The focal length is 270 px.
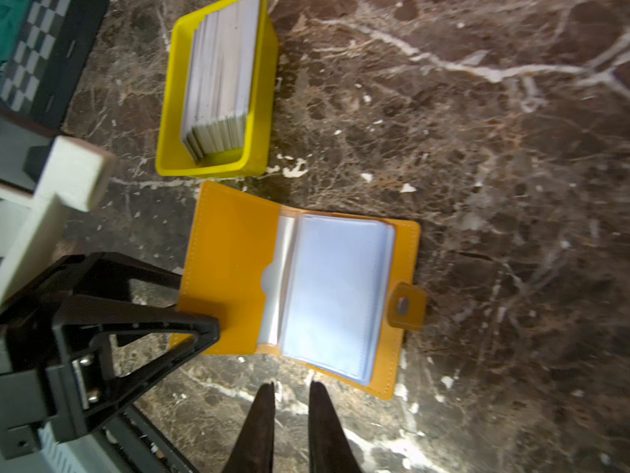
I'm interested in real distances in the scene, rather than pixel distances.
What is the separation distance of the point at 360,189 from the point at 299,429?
16.8cm

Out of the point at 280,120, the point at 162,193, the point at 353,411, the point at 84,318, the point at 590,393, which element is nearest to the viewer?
the point at 84,318

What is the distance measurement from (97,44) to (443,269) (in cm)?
49.6

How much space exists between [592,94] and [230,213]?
0.211 meters

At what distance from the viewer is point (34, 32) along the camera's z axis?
13.42 inches

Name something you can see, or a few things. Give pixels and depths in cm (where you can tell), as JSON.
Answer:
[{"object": "credit cards", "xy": [218, 78], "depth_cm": 19.1}, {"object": "card holder", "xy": [233, 262], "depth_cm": 17.7}, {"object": "yellow tray", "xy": [208, 166]}]

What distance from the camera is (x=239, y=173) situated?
211 mm

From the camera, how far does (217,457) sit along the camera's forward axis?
0.206 meters

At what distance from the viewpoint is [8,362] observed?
0.320 ft

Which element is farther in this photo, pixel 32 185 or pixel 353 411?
pixel 353 411

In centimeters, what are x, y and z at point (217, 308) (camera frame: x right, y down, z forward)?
(-6.6, 4.6, 17.2)

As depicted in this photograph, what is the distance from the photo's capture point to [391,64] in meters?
0.198

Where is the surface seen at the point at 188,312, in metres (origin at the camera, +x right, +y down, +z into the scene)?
(-0.077, 0.043, 0.152)

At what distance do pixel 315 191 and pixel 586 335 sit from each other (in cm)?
16.8

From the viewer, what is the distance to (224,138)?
21.1 centimetres

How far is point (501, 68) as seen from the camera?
0.174m

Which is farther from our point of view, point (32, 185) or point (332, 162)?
point (332, 162)

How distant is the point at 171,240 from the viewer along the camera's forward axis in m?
0.253
